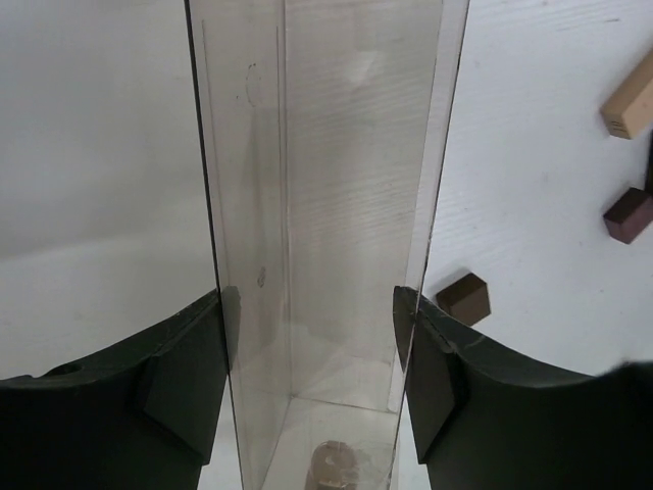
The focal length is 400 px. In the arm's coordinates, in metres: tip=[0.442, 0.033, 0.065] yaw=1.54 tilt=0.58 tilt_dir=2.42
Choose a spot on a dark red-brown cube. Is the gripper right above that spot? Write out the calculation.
Dark red-brown cube: pixel (463, 300)
Where the gripper would land: (275, 242)
Error right in the image: about 0.117 m
Error up in the image: about -0.059 m
Image right, in the arm's axes = (cos(yaw), sin(yaw)) = (cos(1.54), sin(1.54)) = (0.031, 1.000)
Image up, in the arm's axes = (-sin(yaw), cos(yaw)) = (-1.000, 0.031)
Move = error right * image right + error up * image up = 0.117 * (0.031, 1.000) + (-0.059) * (-1.000, 0.031) = (0.063, 0.115) m
Target = tip + move = (0.442, 0.033) + (0.063, 0.115) = (0.505, 0.148) m
Length of the move = sqrt(0.063^2 + 0.115^2) = 0.131 m
Lined up (within 0.02 m)? 0.131 >= 0.02, so no
